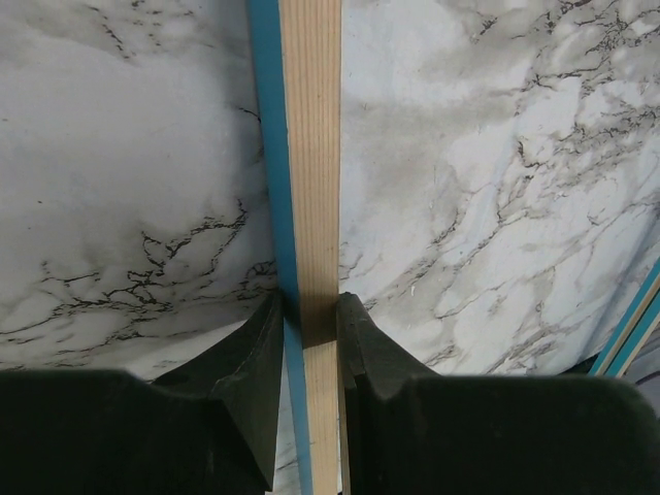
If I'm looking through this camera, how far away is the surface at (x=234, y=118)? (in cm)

Somewhere near 10.9 centimeters.

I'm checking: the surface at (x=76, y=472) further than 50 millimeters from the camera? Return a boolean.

false

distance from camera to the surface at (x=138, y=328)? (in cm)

The depth is 12.7 centimeters.

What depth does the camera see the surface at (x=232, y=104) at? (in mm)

It's roughly 107 millimeters from the lens.

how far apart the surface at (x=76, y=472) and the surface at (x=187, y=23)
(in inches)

Estimated: 3.7 inches.

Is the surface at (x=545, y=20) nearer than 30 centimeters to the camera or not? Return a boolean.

true

